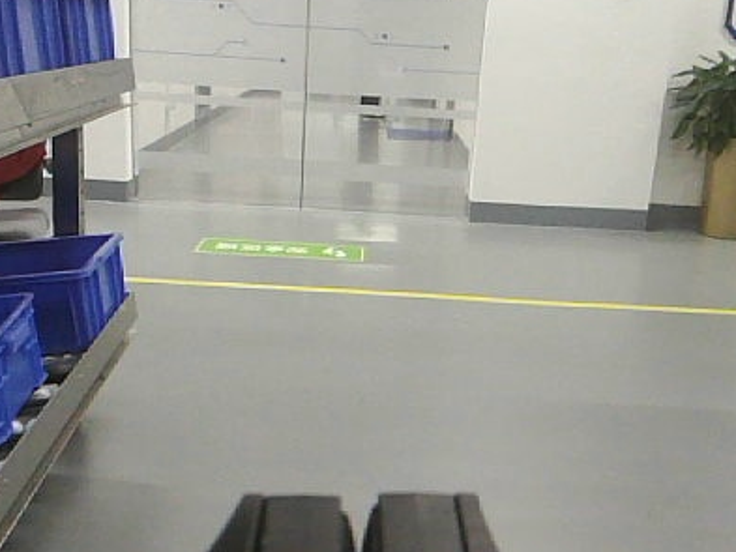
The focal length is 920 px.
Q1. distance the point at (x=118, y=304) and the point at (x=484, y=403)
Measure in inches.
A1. 42.6

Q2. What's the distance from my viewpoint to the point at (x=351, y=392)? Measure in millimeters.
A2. 2624

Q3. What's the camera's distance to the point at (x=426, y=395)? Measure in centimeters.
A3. 262.7

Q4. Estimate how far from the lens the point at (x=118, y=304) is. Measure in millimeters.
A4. 2081

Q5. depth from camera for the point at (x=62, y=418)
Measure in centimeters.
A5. 157.8

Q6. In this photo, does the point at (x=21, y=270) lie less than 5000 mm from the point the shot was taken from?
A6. yep

